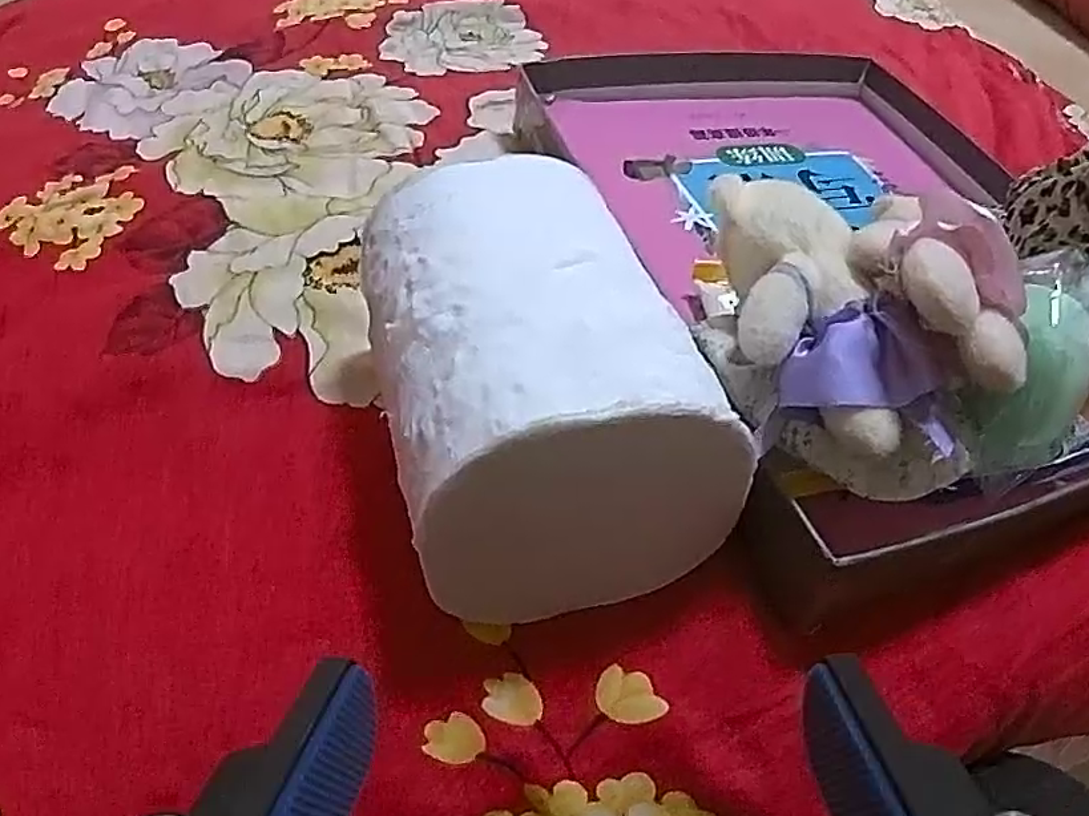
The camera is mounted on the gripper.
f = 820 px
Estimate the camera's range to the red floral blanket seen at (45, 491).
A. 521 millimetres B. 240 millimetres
B
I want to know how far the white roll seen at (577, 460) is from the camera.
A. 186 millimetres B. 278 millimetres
A
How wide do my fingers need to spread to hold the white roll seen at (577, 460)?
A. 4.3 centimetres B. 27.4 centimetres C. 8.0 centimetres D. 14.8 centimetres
C
